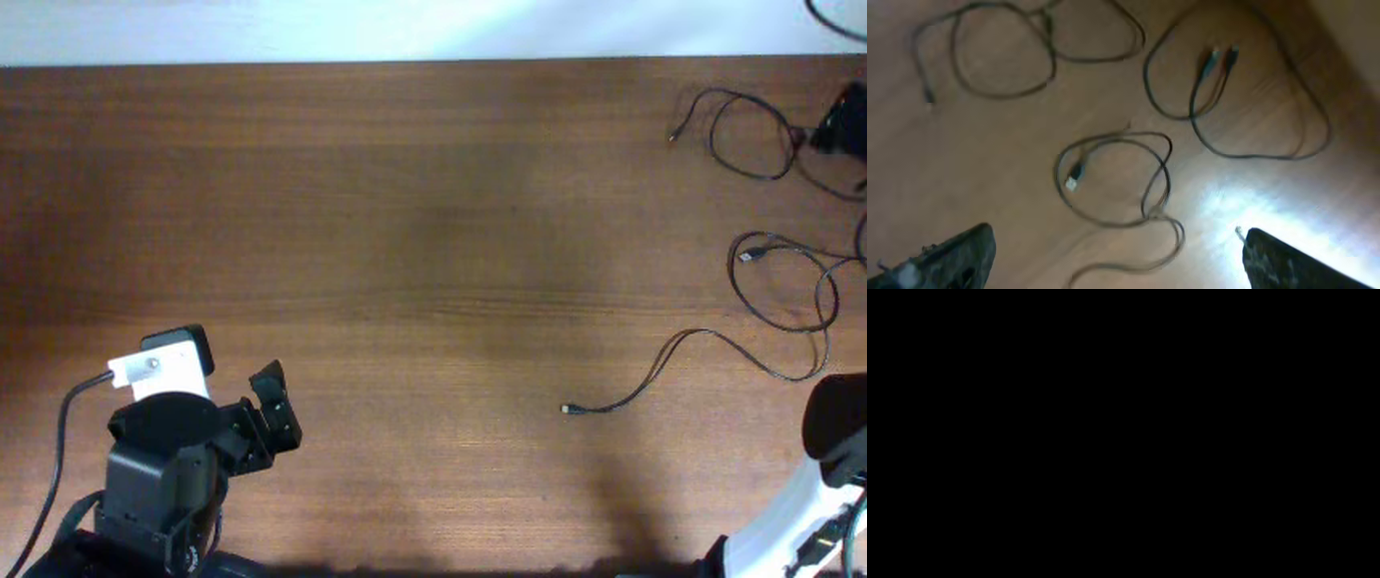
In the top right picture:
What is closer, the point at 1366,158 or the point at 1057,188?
the point at 1057,188

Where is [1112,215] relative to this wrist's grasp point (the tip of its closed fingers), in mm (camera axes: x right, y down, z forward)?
(-11, 62, 258)

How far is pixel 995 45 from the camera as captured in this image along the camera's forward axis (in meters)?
0.337

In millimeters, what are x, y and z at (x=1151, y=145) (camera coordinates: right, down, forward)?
(42, 2, 359)

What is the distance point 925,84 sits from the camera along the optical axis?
32.8 centimetres

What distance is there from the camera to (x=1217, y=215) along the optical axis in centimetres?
37.0

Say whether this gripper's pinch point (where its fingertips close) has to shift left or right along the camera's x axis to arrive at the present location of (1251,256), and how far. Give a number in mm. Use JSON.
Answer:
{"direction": "right", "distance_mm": 46}

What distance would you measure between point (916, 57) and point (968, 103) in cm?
8.6

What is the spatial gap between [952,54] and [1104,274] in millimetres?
352

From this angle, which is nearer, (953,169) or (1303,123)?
(953,169)

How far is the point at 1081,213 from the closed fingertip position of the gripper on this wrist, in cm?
26.6

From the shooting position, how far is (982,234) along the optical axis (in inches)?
3.42

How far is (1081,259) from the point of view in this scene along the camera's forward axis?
0.348m

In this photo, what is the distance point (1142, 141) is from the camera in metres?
0.358

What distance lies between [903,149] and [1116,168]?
0.891ft

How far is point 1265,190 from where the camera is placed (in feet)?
1.240

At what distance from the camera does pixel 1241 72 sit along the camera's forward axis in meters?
0.373

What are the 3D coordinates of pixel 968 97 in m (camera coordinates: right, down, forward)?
(-0.197, -0.061, 0.333)

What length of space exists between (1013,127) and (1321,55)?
1.507ft

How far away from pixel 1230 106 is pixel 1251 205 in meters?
0.146

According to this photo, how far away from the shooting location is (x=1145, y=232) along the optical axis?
358 millimetres

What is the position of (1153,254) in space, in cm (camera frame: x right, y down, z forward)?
(4.5, 15.4, 36.0)

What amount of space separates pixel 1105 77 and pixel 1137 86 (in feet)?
0.152

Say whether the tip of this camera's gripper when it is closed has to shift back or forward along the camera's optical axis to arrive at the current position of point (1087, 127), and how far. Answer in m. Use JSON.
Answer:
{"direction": "forward", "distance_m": 0.255}
